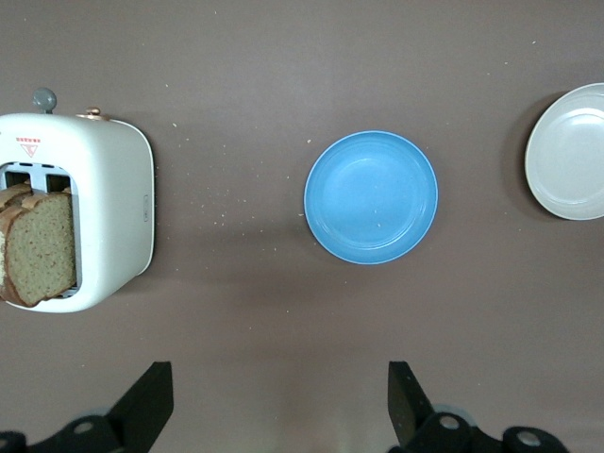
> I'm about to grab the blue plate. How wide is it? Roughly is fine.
201 mm
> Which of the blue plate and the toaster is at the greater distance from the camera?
the blue plate
